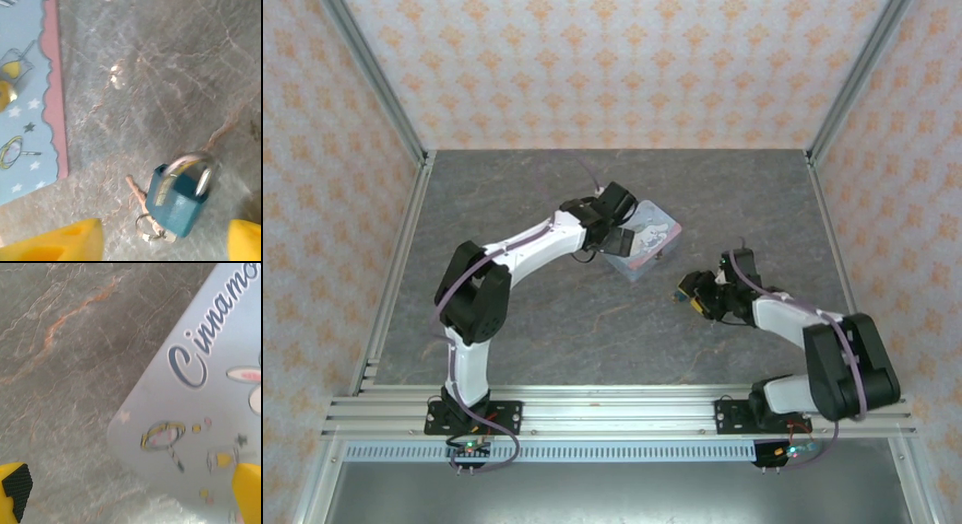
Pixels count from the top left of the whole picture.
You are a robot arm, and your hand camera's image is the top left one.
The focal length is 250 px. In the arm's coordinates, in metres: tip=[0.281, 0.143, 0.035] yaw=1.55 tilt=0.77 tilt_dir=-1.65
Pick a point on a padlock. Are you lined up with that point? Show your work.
Padlock: at (179, 199)
Going straight down, the gripper lands at: (187, 215)
Error right in the image ≈ -0.003 m
Error up in the image ≈ 0.006 m
Image right, in the arm's axes = (cos(yaw), sin(yaw)) = (cos(1.55), sin(1.55)) = (0.021, 1.000)
Image up, in the arm's axes = (-sin(yaw), cos(yaw)) = (-1.000, 0.021)
Move = error right · image right + error up · image up = -0.003 · (0.021, 1.000) + 0.006 · (-1.000, 0.021) = (-0.006, -0.003) m
Goal = tip + move = (0.281, 0.143) + (-0.006, -0.003) = (0.275, 0.140) m
Distance to move = √((-0.006)² + (-0.003)²) = 0.007 m
Lined up (within 0.02 m)? 0.007 < 0.02, so yes
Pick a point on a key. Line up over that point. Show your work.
Key: at (132, 185)
Going straight down, the gripper lands at: (187, 215)
Error right in the image ≈ -0.045 m
Error up in the image ≈ -0.011 m (measured in the arm's xy plane; from this camera angle, the point appears above the landing spot)
Image right, in the arm's axes = (cos(yaw), sin(yaw)) = (cos(1.55), sin(1.55)) = (0.021, 1.000)
Image up, in the arm's axes = (-sin(yaw), cos(yaw)) = (-1.000, 0.021)
Move = error right · image right + error up · image up = -0.045 · (0.021, 1.000) + (-0.011) · (-1.000, 0.021) = (0.010, -0.045) m
Goal = tip + move = (0.281, 0.143) + (0.010, -0.045) = (0.291, 0.098) m
Distance to move = √(0.010² + (-0.045)²) = 0.046 m
Lined up before moving (within 0.02 m)? 0.046 ≥ 0.02, so no
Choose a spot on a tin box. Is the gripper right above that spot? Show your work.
Tin box: at (23, 129)
Going straight down, the gripper lands at: (187, 215)
Error right in the image ≈ -0.109 m
Error up in the image ≈ 0.014 m
Image right, in the arm's axes = (cos(yaw), sin(yaw)) = (cos(1.55), sin(1.55)) = (0.021, 1.000)
Image up, in the arm's axes = (-sin(yaw), cos(yaw)) = (-1.000, 0.021)
Move = error right · image right + error up · image up = -0.109 · (0.021, 1.000) + 0.014 · (-1.000, 0.021) = (-0.016, -0.109) m
Goal = tip + move = (0.281, 0.143) + (-0.016, -0.109) = (0.265, 0.034) m
Distance to move = √((-0.016)² + (-0.109)²) = 0.110 m
Lined up (within 0.02 m)? 0.110 ≥ 0.02, so no
